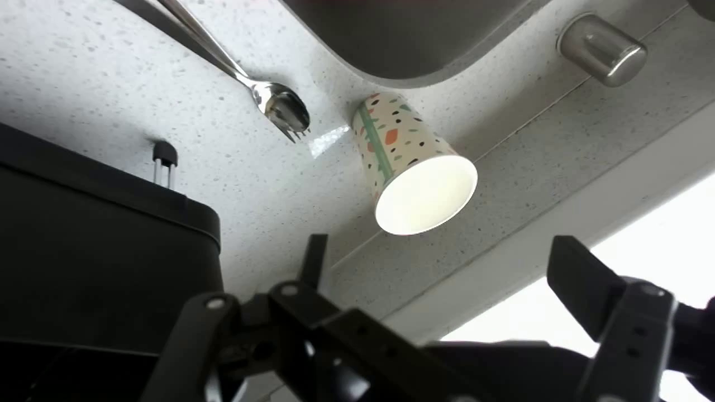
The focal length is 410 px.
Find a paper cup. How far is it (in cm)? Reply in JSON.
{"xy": [420, 176], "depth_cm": 31.2}
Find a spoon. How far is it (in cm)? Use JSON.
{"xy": [279, 104], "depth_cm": 32.9}
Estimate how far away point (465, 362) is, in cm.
8.8
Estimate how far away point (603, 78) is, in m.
0.381
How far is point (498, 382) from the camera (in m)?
0.083
